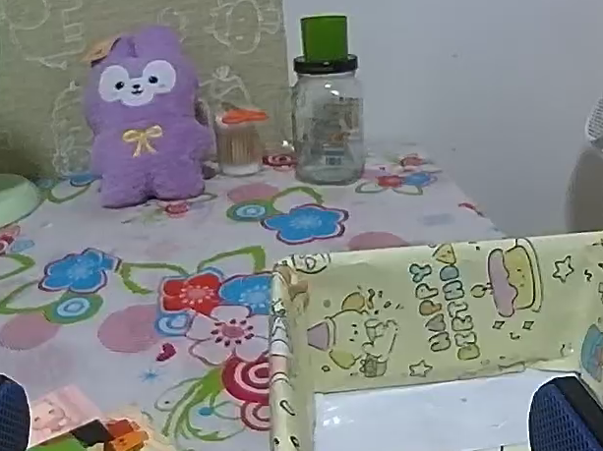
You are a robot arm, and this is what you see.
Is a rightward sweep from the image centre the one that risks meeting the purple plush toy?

No

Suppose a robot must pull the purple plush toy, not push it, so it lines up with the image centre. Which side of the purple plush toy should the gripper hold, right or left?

Right

